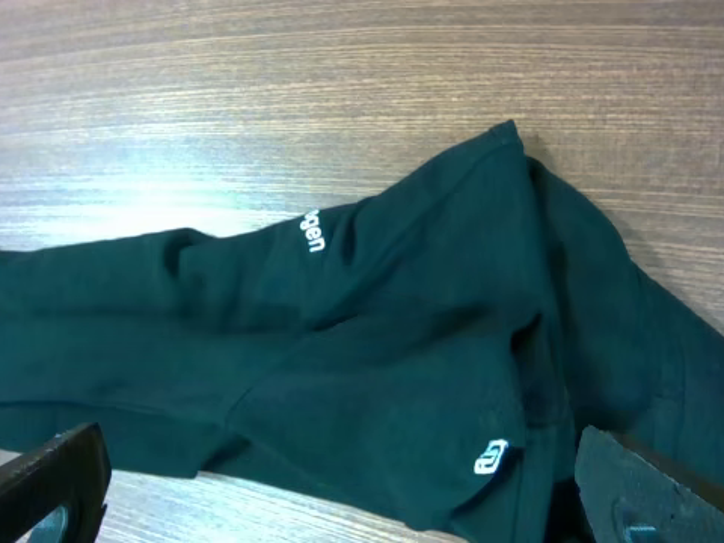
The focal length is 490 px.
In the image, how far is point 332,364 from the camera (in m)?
0.258

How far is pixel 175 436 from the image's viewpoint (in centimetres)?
29.0

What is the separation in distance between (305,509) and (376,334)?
4.20 inches

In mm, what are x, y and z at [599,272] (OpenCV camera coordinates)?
(117, 0, 243)

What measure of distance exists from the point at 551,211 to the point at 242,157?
20.2 cm

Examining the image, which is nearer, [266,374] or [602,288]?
[602,288]

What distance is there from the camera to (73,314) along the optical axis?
32.6cm

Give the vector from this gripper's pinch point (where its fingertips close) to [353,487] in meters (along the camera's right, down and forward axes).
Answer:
(-0.002, 0.076, 0.155)

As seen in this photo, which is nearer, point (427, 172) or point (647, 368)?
point (647, 368)

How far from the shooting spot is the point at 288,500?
274 millimetres

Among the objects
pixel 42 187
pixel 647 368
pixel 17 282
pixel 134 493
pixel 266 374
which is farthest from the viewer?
pixel 42 187

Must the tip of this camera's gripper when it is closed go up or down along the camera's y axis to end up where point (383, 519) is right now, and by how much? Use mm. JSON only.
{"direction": "down", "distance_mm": 96}

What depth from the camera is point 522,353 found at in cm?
23.9

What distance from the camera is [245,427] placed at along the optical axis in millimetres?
264

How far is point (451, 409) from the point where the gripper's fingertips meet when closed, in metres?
0.148

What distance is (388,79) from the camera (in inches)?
12.36

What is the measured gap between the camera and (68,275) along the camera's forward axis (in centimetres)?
33.3

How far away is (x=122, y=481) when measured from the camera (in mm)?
305

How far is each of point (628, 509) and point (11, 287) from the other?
1.302 feet

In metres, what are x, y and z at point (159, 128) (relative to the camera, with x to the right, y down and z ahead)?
(-0.151, -0.106, 0.359)

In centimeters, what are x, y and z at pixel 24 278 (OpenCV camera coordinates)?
(-24.1, 0.5, 34.3)

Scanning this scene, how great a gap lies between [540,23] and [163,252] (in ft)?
0.900

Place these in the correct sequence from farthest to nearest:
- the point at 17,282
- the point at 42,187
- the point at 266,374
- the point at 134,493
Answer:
the point at 42,187 > the point at 17,282 > the point at 134,493 > the point at 266,374

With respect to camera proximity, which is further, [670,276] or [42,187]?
[42,187]

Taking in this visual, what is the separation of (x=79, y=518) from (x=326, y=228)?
215 mm

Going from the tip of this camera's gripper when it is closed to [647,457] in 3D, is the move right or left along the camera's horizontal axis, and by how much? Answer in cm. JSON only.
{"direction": "right", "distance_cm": 4.7}

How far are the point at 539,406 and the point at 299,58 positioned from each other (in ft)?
0.880
